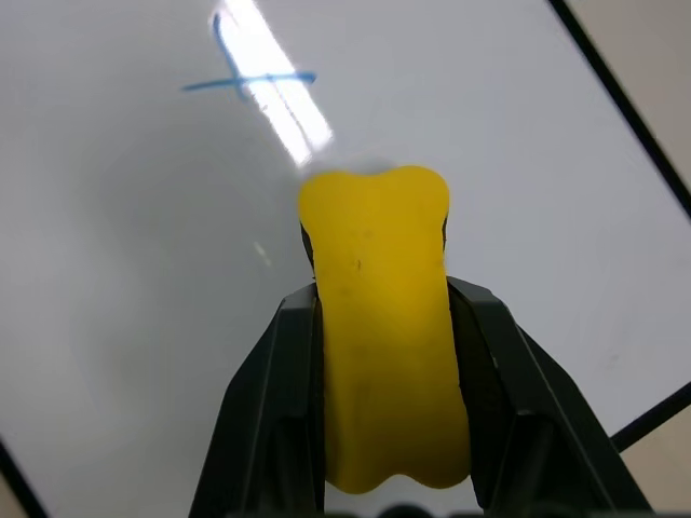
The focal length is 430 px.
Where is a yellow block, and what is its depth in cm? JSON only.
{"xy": [394, 409], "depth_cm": 7.6}
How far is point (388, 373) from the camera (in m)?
0.08
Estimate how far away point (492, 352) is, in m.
0.07
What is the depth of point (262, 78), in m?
0.12
